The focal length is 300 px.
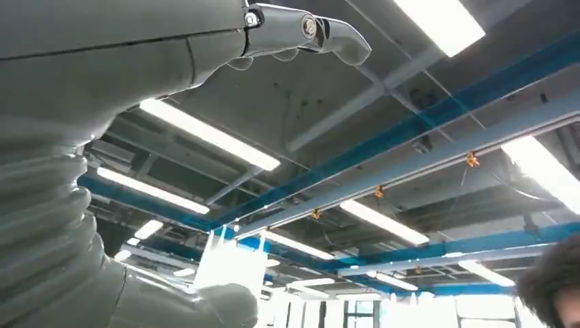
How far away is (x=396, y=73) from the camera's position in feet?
6.898

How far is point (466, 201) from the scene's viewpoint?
121.85 inches
